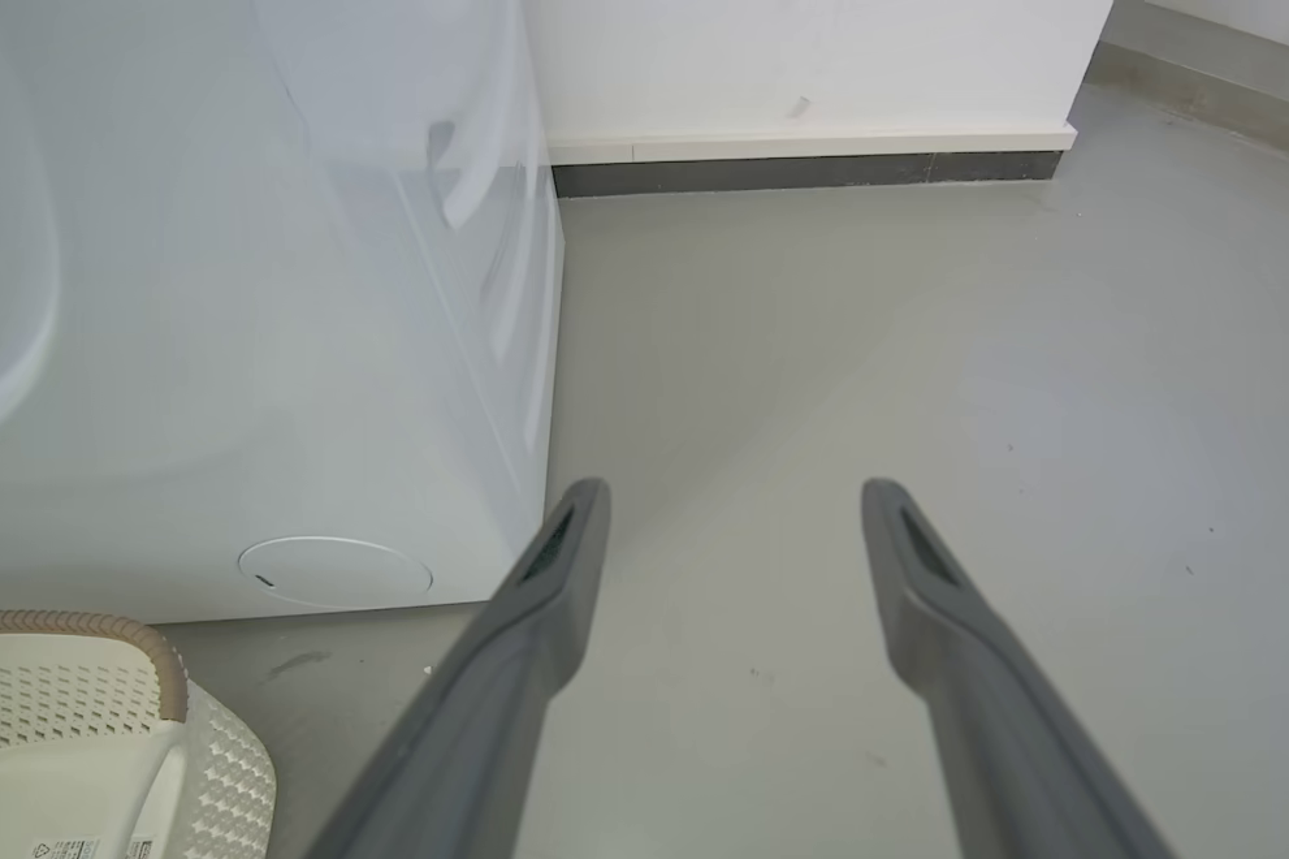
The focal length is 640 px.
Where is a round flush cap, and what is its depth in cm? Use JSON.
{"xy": [334, 569], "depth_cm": 41.6}
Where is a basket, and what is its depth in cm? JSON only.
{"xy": [65, 624], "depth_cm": 32.8}
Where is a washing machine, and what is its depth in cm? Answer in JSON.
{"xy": [285, 326], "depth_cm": 25.6}
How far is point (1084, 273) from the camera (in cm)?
78.0
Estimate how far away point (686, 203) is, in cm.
85.9
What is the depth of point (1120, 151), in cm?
95.9
